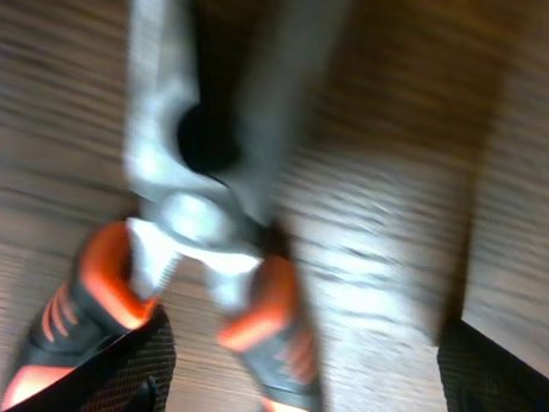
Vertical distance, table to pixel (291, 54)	0 inches
